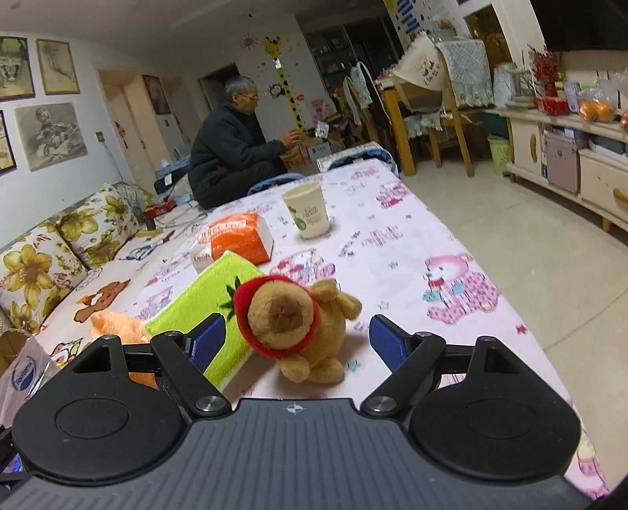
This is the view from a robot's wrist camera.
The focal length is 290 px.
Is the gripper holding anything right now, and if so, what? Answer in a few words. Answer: Nothing; the jaws are open
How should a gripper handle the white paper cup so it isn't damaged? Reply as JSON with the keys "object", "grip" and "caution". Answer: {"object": "white paper cup", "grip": "close gently around the sides", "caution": "keep it upright and do not squeeze hard, as it may crush or spill"}
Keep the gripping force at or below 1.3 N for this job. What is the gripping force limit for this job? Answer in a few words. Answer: 1.3 N
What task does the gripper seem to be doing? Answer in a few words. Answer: Probably reaching to pick up the plush toy
Pixel (212, 82) is how far from the camera, in meters? Answer in a sentence. Answer: Seen from the camera, pixel (212, 82) lies at a depth of 3.53 metres.
What's the distance to the table @ (412, 251) from the camera position, in meters? Answer in a sentence. Answer: Relative to the camera, the table @ (412, 251) sits at a depth of 0.32 metres.
